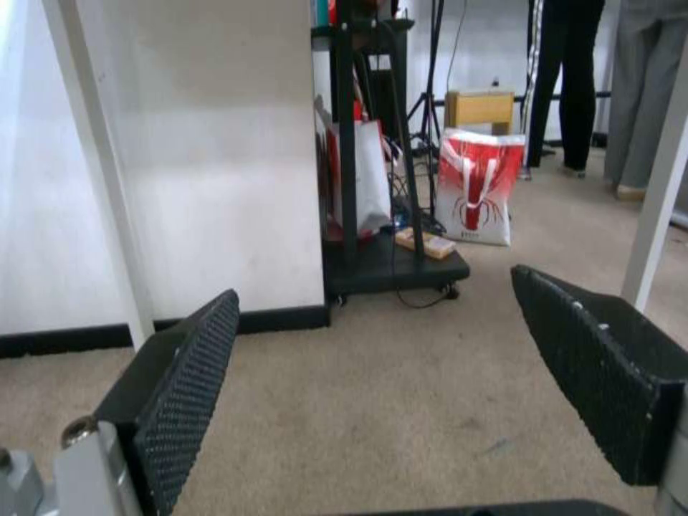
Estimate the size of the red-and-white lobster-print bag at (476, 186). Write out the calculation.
Physical size ≈ 25.5 cm
Edges: (439, 182), (510, 190)
Size in pixels = √((510 − 439)² + (190 − 182)²) = 71 px
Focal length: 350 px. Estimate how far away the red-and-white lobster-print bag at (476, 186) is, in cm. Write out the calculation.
Distance = focal length × physical size ÷ size in pixels = 350 × 25.5 ÷ 71 = 125.7 cm
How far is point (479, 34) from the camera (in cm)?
270.4
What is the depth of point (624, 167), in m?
1.79
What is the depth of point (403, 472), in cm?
58.6
